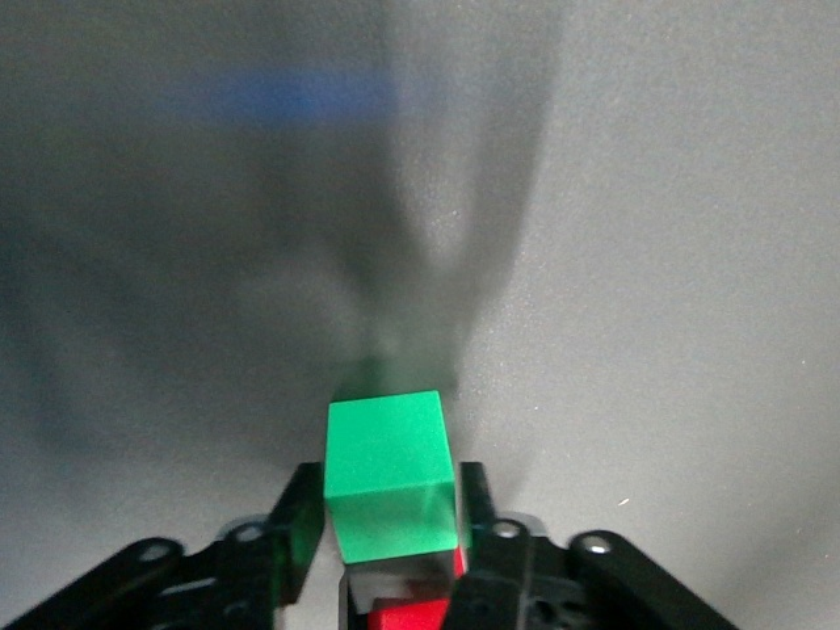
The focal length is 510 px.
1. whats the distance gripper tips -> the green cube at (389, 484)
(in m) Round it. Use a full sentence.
The Euclidean distance from the gripper fingertips to the green cube at (389, 484) is 0.04 meters.
